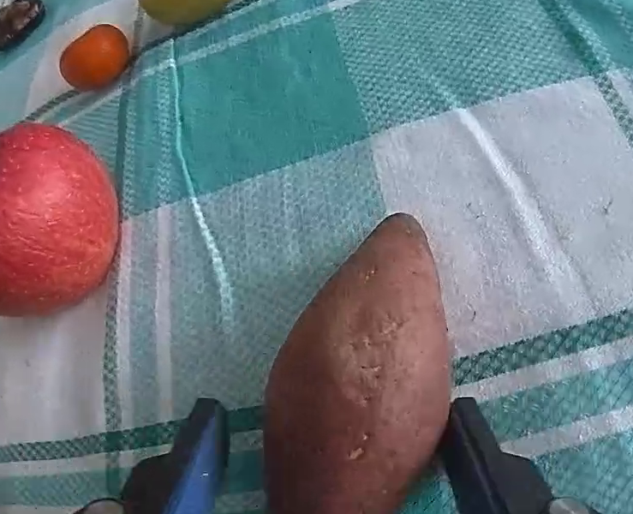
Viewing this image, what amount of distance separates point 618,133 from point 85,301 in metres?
0.185

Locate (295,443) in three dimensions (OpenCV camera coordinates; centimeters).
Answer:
(-0.4, 3.7, 9.9)

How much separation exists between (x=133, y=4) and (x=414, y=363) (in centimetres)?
25.9

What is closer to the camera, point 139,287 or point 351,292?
point 351,292

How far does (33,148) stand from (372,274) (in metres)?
0.115

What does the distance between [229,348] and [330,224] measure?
0.152 ft

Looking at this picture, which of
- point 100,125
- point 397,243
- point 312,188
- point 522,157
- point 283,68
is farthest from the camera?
point 100,125

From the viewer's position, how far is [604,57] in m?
0.146

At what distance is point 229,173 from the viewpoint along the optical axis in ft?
0.587

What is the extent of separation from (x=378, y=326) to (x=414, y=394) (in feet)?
0.050

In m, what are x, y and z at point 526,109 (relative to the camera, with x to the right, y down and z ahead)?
(0.064, -0.046, 0.148)

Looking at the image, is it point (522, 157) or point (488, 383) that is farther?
point (522, 157)

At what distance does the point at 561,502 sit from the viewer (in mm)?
73

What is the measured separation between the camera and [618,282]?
119mm

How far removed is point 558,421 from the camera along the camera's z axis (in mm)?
112

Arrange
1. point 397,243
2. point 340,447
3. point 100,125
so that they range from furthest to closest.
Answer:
point 100,125 → point 397,243 → point 340,447

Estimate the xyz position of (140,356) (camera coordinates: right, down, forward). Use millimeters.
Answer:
(-56, 31, 159)

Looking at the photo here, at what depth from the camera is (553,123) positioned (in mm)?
143

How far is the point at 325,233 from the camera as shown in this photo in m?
0.154

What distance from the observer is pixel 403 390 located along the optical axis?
9.8 cm

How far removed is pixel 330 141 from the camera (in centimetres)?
16.8

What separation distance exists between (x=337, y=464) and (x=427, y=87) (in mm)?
122
